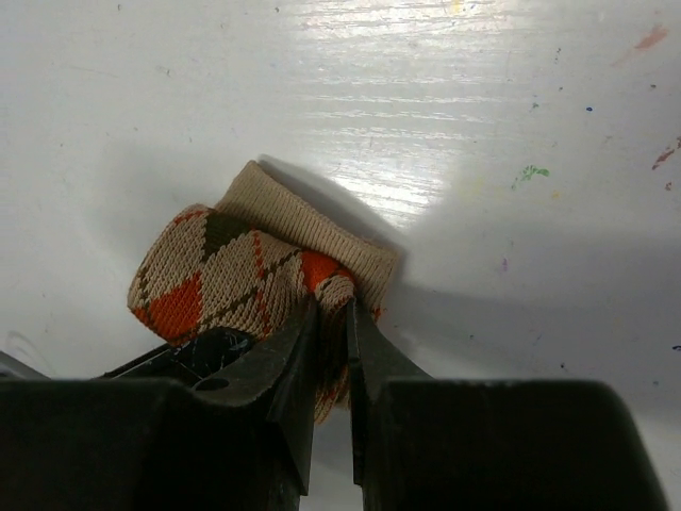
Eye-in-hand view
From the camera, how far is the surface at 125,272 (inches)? 8.7 inches
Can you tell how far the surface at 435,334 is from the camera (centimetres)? 14.6 centimetres
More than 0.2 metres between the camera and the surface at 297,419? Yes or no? no
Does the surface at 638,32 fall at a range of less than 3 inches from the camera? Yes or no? no
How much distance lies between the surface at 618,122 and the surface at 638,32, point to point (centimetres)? 1.9 centimetres
